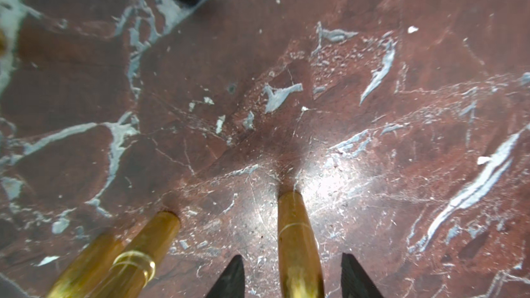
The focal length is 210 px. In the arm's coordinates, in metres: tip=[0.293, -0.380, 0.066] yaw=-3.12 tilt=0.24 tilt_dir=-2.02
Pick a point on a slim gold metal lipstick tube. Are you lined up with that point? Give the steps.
Slim gold metal lipstick tube: at (299, 250)
Going straight down, the gripper lands at: (293, 263)
Error right in the image: about 0.002 m
Error up in the image: about 0.005 m
Image right, in the arm's axes = (cos(yaw), sin(yaw)) = (cos(-3.12), sin(-3.12)) = (-1.000, -0.022)
Image up, in the arm's axes = (-sin(yaw), cos(yaw)) = (0.022, -1.000)
Move = error right * image right + error up * image up = 0.002 * (-1.000, -0.022) + 0.005 * (0.022, -1.000) = (-0.002, -0.005) m
Target = tip + move = (0.293, -0.380) + (-0.002, -0.005) = (0.291, -0.385) m
Length of the move = sqrt((-0.002)^2 + (-0.005)^2) = 0.005 m
Lined up (within 0.02 m)? 0.005 < 0.02, so yes
